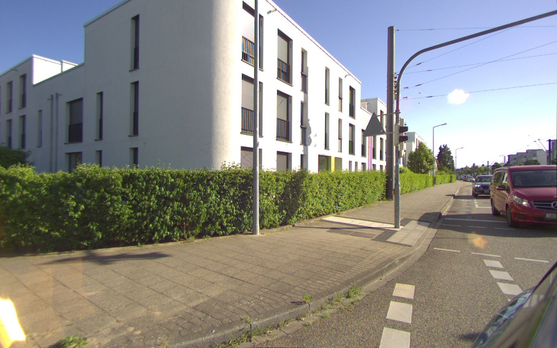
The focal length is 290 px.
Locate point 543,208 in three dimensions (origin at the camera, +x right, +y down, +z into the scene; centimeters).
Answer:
(762, 102, 816)

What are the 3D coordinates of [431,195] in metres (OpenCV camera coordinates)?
(10.85, 1.67, 19.92)

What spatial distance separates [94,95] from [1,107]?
15739 millimetres

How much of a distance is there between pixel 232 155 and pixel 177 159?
6.91 ft

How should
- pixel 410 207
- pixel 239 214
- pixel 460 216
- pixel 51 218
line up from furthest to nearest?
pixel 410 207
pixel 460 216
pixel 239 214
pixel 51 218

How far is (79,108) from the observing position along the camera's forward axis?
16310 millimetres

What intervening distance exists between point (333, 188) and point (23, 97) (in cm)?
2418

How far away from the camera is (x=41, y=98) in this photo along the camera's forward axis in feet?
61.7

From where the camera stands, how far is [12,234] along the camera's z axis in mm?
5258

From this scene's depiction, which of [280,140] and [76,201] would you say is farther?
[280,140]

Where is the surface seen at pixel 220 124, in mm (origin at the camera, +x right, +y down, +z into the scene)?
(-2040, -1676, 10855)

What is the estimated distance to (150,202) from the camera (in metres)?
5.53

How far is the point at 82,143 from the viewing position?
613 inches

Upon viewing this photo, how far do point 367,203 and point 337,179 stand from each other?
3836 millimetres

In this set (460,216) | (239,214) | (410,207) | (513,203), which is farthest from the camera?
(410,207)

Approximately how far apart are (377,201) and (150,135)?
11.3 meters

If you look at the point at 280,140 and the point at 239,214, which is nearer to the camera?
the point at 239,214

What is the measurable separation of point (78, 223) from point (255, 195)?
3.43 meters

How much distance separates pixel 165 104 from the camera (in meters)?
11.6

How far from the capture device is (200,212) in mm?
6059

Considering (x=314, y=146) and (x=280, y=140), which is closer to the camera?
(x=280, y=140)

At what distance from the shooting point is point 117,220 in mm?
5333

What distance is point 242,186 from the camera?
6.70m
